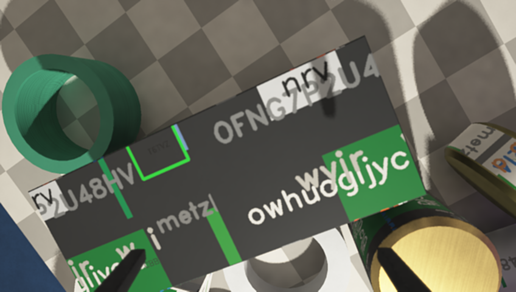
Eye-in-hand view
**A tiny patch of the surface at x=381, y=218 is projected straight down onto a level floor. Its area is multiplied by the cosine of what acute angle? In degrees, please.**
90

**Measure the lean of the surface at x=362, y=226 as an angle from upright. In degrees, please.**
0

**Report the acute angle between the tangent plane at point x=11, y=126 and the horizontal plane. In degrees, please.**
0

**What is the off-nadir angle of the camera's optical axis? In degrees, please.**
12

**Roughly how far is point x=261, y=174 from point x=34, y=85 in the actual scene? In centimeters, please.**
23

